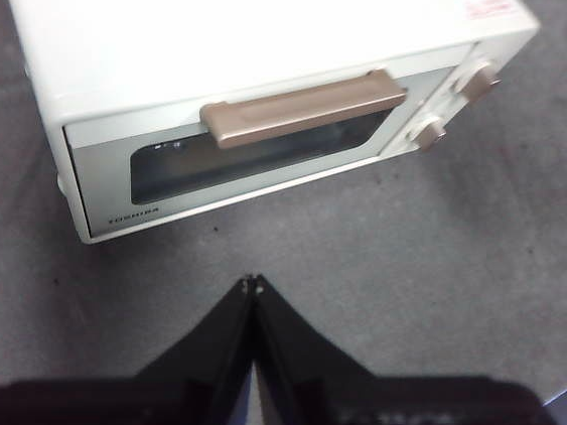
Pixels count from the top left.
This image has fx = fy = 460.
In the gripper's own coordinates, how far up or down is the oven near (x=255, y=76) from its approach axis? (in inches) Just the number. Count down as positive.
-1.8
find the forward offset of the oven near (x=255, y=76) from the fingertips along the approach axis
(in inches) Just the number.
6.6
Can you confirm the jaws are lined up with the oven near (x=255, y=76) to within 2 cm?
No
